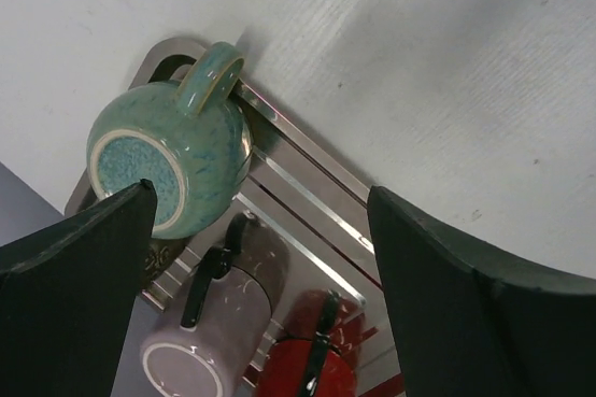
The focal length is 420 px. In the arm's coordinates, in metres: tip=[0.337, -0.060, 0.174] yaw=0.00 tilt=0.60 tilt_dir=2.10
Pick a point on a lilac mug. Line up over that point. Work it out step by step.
Lilac mug: pixel (216, 324)
Where the gripper would land: (345, 92)
Error right in the image ≈ -0.075 m
Error up in the image ≈ -0.173 m
Image right, in the arm's axes = (cos(yaw), sin(yaw)) = (cos(0.00), sin(0.00)) = (1.000, 0.000)
Image up, in the arm's axes = (-sin(yaw), cos(yaw)) = (0.000, 1.000)
Move = error right × image right + error up × image up = -0.075 × (1.000, 0.000) + (-0.173) × (0.000, 1.000) = (-0.075, -0.173) m
Goal = tip + move = (0.337, -0.060) + (-0.075, -0.173) = (0.262, -0.233) m
Length of the move = √((-0.075)² + (-0.173)²) = 0.189 m
Lined up already (within 0.02 m)? 0.189 ≥ 0.02, so no
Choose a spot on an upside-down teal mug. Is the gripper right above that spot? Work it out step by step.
Upside-down teal mug: pixel (173, 157)
Where the gripper would land: (345, 92)
Error right in the image ≈ -0.082 m
Error up in the image ≈ -0.026 m
Image right, in the arm's axes = (cos(yaw), sin(yaw)) = (cos(0.00), sin(0.00)) = (1.000, 0.000)
Image up, in the arm's axes = (-sin(yaw), cos(yaw)) = (0.000, 1.000)
Move = error right × image right + error up × image up = -0.082 × (1.000, 0.000) + (-0.026) × (0.000, 1.000) = (-0.082, -0.026) m
Goal = tip + move = (0.337, -0.060) + (-0.082, -0.026) = (0.255, -0.086) m
Length of the move = √((-0.082)² + (-0.026)²) = 0.086 m
Lined up (within 0.02 m)? 0.086 ≥ 0.02, so no
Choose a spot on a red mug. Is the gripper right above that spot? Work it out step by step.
Red mug: pixel (308, 362)
Where the gripper would land: (345, 92)
Error right in the image ≈ -0.010 m
Error up in the image ≈ -0.219 m
Image right, in the arm's axes = (cos(yaw), sin(yaw)) = (cos(0.00), sin(0.00)) = (1.000, 0.000)
Image up, in the arm's axes = (-sin(yaw), cos(yaw)) = (0.000, 1.000)
Move = error right × image right + error up × image up = -0.010 × (1.000, 0.000) + (-0.219) × (0.000, 1.000) = (-0.010, -0.219) m
Goal = tip + move = (0.337, -0.060) + (-0.010, -0.219) = (0.327, -0.279) m
Length of the move = √((-0.010)² + (-0.219)²) = 0.219 m
Lined up (within 0.02 m)? 0.219 ≥ 0.02, so no
